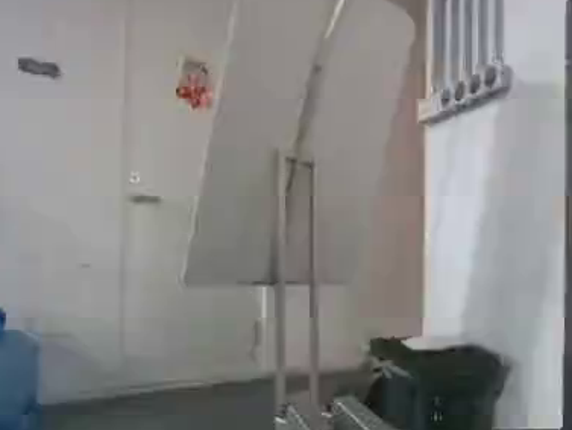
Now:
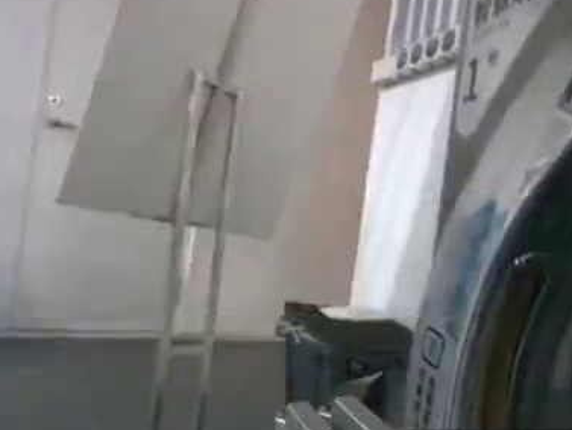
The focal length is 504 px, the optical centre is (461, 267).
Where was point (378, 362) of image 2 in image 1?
[469, 386]
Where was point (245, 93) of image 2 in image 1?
[319, 160]
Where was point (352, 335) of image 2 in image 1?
[437, 363]
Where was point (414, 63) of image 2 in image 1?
[458, 99]
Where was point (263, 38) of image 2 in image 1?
[329, 108]
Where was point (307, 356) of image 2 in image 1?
[400, 389]
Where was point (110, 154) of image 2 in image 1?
[219, 236]
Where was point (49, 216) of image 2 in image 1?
[143, 282]
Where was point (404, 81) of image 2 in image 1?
[449, 116]
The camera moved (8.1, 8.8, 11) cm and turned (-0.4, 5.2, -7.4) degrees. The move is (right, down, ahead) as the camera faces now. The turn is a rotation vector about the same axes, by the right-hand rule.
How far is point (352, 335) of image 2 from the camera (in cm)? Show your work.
Same point in image 1: (437, 363)
Lens distortion: small
With the camera's turn undone = (437, 363) rotated by (0.4, -5.2, 7.4) degrees = (379, 353)
Disparity in x = 379 − 352 = 27 px
Pixels from centre = 379 − 461 = -82 px
Depth = (focal length × move right − pixels from centre × move ahead) / disparity = (504 × 8.1 − (-82) × 11) / 27 = (4082.4 − (-902)) / 27 = 4984.4 / 27 = 184.6 cm
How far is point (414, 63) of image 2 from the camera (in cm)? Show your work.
Same point in image 1: (458, 99)
Lens distortion: small
With the camera's turn undone = (458, 99) rotated by (0.4, -5.2, 7.4) degrees = (434, 93)
Disparity in y = 93 − 63 = 30 px
Pixels from centre = 93 − 267 = -174 px
Depth = (focal length × move down − pixels from centre × move ahead) / disparity = (504 × 8.8 − (-174) × 11) / 30 = (4435.2 − (-1914)) / 30 = 6349.2 / 30 = 211.6 cm
